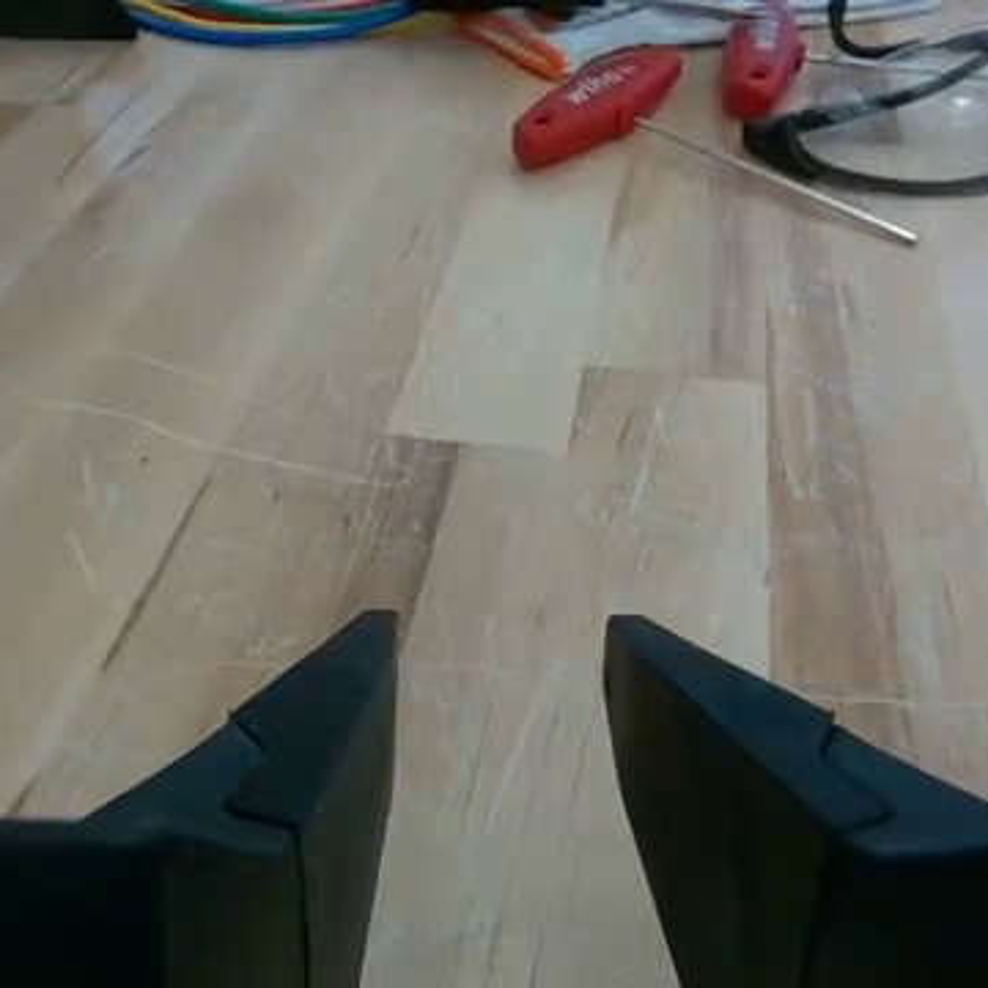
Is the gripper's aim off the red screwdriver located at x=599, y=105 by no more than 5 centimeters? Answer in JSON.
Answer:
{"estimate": false}
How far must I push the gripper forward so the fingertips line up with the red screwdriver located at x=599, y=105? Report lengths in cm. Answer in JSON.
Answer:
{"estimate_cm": 21.8}
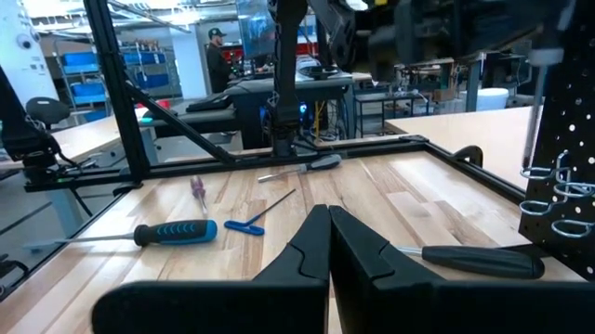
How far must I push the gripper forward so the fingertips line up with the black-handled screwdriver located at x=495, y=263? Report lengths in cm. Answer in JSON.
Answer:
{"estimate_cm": 16.8}
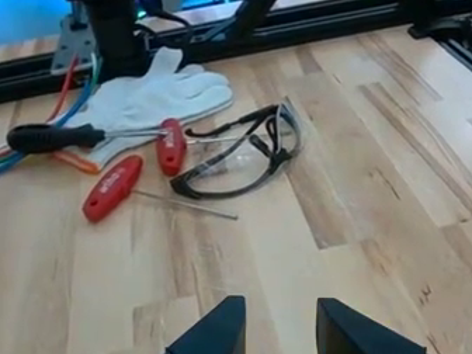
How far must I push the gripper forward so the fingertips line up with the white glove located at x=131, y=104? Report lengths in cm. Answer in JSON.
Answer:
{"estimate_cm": 38.1}
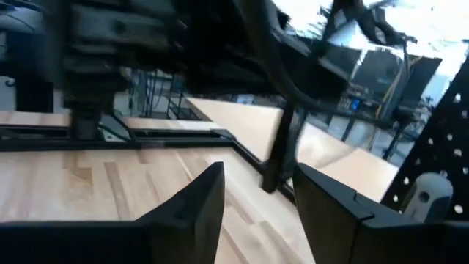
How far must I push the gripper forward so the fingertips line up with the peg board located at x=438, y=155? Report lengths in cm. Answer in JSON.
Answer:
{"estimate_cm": 13.6}
